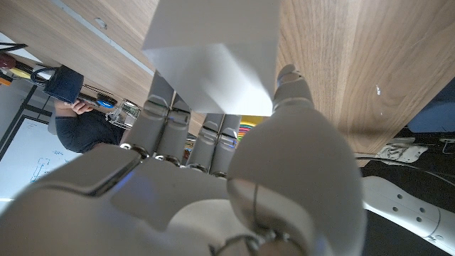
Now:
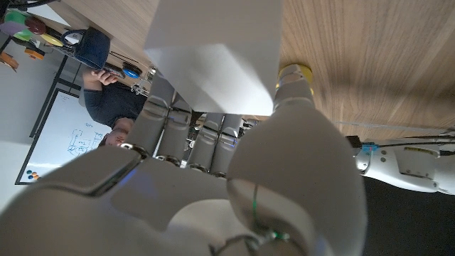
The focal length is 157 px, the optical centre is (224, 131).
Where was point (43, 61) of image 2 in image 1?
[9, 87]
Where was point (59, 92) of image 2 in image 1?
[25, 119]
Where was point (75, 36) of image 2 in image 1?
[47, 72]
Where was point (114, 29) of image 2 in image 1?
[85, 72]
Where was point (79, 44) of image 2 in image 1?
[52, 79]
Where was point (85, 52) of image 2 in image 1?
[58, 85]
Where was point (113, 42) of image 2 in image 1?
[87, 77]
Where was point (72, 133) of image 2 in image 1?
[38, 162]
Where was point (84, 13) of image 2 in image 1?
[56, 59]
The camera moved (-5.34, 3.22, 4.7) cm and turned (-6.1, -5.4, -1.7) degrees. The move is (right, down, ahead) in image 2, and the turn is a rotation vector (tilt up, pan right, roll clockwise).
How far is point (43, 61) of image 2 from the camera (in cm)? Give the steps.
In image 1: (9, 87)
Lens distortion: small, but non-square pixels can throw off triangulation
Depth by eye ≈ 135.3 cm
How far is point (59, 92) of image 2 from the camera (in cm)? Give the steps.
In image 1: (25, 119)
Lens distortion: small
Corrected for the turn = (25, 119) rotated by (6.1, 5.4, 1.7) degrees = (58, 99)
Disparity in y = 99 - 92 = 7 px, too small to triangulate
Depth by eye ≈ 138.0 cm
